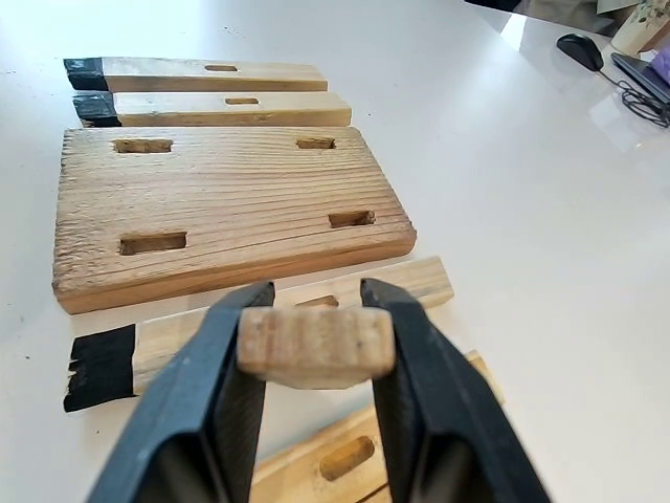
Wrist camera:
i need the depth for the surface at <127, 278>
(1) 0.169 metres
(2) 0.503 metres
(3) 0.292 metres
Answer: 1
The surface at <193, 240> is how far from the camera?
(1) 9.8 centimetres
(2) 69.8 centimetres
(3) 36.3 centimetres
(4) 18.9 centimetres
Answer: 4
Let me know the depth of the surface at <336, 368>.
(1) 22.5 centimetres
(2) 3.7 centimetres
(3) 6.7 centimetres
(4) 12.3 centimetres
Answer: 3
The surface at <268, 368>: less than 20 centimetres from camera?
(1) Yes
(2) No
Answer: 1
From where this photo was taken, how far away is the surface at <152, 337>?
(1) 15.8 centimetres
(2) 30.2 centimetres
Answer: 1
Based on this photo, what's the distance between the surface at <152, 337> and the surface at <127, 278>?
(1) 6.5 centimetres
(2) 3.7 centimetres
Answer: 2
